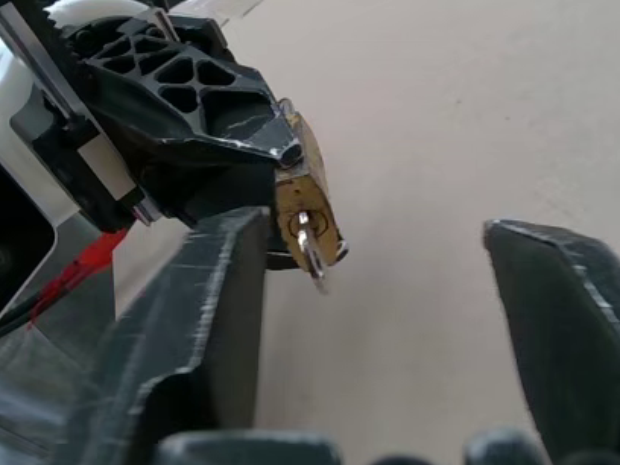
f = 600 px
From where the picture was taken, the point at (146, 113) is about 138 millimetres away.
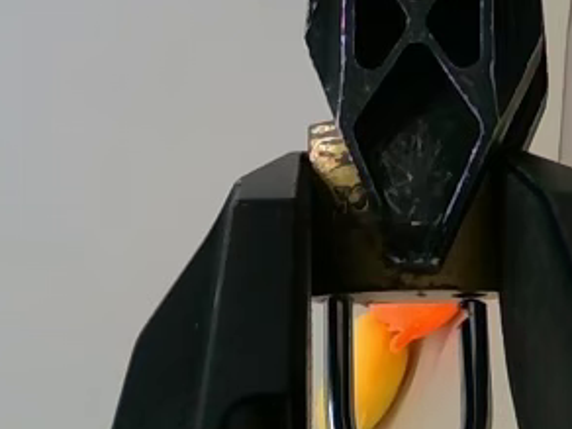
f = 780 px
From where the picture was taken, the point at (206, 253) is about 77 millimetres away.
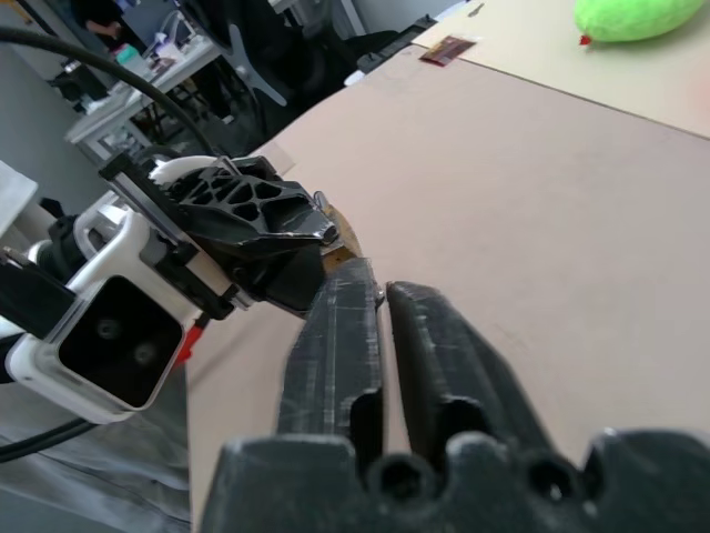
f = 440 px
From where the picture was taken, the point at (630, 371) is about 200 millimetres away.
